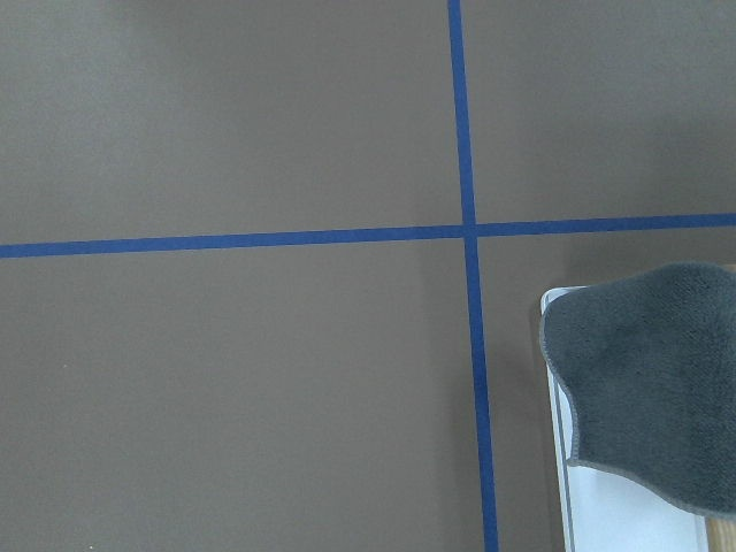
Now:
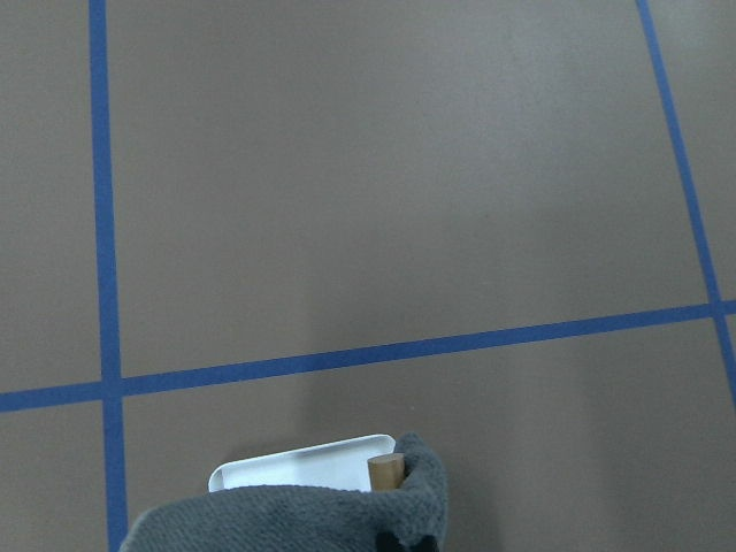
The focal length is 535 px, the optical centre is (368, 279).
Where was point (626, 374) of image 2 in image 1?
out of view
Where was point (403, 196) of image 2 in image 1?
out of view
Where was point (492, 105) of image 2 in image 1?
out of view
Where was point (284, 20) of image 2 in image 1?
out of view
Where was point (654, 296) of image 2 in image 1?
out of view
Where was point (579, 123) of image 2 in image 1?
out of view
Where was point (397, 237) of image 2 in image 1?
out of view
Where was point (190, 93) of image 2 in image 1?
out of view
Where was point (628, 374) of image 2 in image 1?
out of view
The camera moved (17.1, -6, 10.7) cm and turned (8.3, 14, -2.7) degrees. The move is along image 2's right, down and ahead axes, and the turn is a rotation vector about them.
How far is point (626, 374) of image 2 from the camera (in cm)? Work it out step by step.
Same point in image 1: out of view, so can't triangulate
Depth by eye ≈ 41.2 cm
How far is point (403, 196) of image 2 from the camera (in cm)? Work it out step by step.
Same point in image 1: out of view, so can't triangulate
Depth by eye ≈ 40.4 cm
